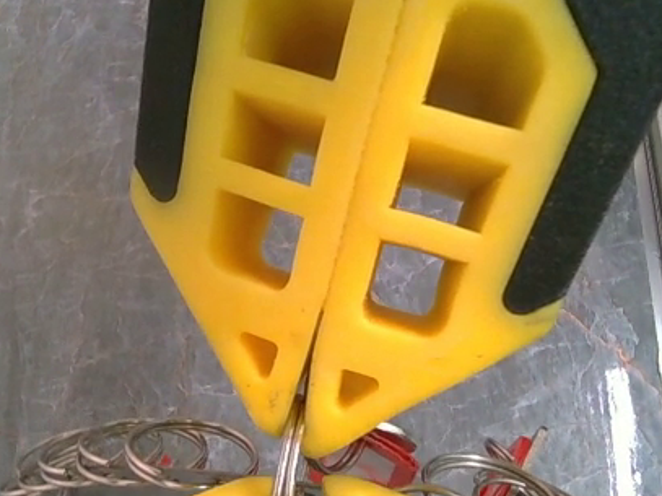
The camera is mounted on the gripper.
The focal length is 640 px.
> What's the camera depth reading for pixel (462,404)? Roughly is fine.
Approx. 29 centimetres.
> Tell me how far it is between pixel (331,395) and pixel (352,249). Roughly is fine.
Approx. 2 centimetres.
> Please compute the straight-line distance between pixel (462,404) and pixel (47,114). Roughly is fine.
Approx. 30 centimetres.
